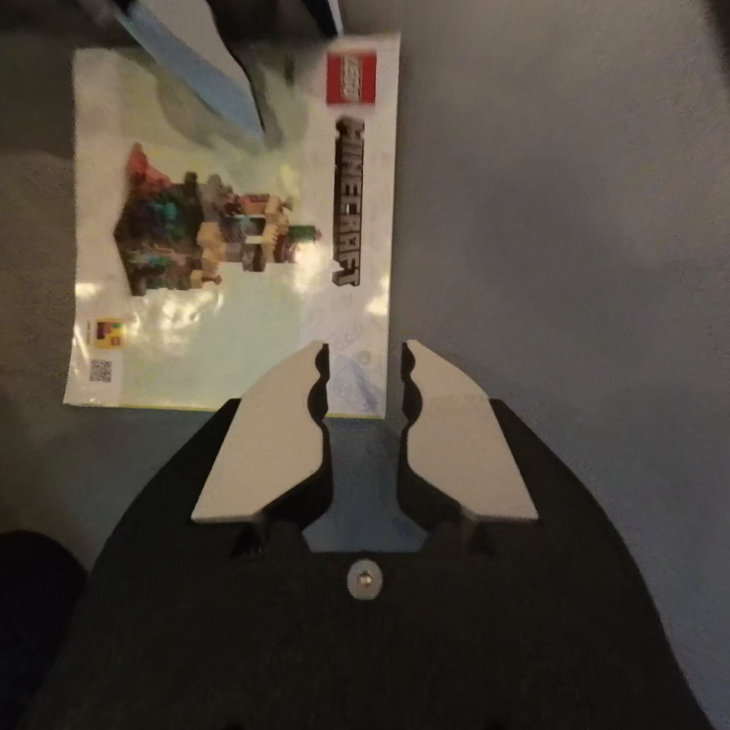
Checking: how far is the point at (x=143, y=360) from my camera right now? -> Roughly 176 mm
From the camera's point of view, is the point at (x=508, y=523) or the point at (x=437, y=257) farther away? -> The point at (x=437, y=257)
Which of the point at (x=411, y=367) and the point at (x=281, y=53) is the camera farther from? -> The point at (x=281, y=53)
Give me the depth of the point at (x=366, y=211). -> Roughly 164 mm
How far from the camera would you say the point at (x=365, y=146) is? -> Roughly 164 mm
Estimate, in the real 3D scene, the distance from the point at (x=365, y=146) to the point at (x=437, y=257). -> Roughly 71 mm
